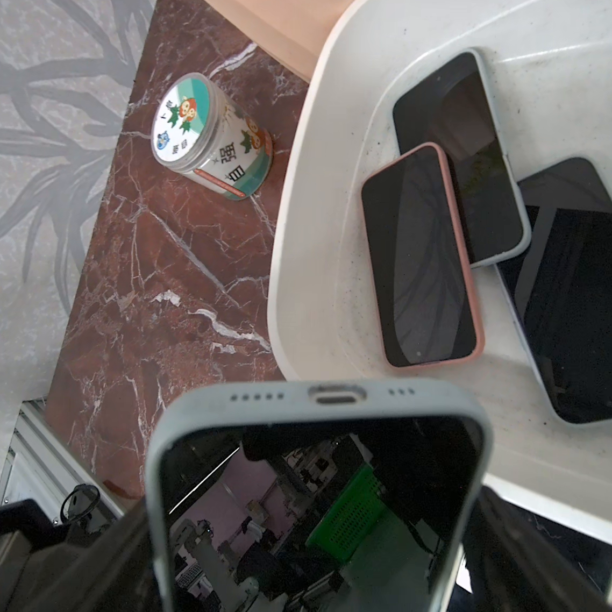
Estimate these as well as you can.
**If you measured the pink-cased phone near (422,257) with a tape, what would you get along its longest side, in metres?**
0.146 metres

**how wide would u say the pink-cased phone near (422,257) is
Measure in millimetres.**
74 millimetres

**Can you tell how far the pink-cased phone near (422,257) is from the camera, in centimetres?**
26.1 centimetres

